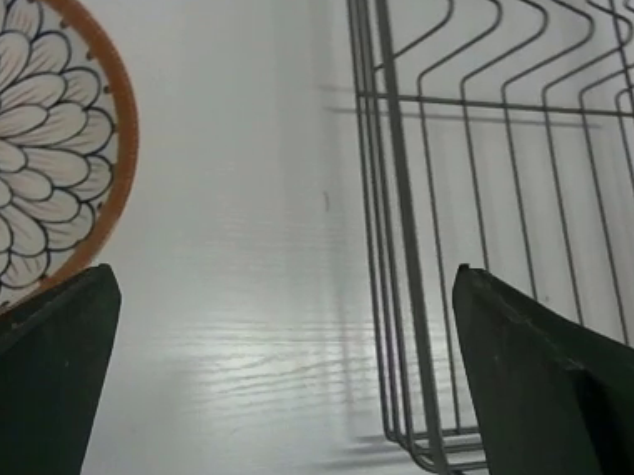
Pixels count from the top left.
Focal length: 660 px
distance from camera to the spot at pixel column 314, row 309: 0.36 m
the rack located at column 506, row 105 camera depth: 0.43 m
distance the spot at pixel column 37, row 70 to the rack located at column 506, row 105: 0.29 m
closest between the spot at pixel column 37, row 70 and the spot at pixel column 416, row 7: the spot at pixel column 37, row 70
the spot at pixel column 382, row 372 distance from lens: 0.36 m
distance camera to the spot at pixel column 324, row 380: 0.35 m
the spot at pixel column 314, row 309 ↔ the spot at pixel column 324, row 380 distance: 0.04 m
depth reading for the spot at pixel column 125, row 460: 0.32 m
